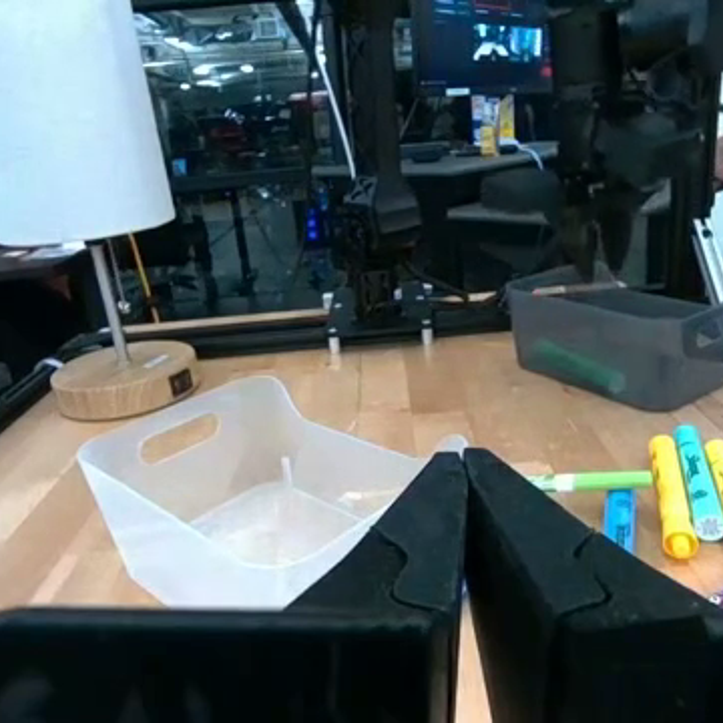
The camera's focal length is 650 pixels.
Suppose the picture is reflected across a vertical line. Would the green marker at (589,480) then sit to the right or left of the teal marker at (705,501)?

right

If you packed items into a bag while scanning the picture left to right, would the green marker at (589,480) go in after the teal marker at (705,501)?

no

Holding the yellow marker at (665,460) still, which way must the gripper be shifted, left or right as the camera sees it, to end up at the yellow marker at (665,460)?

right

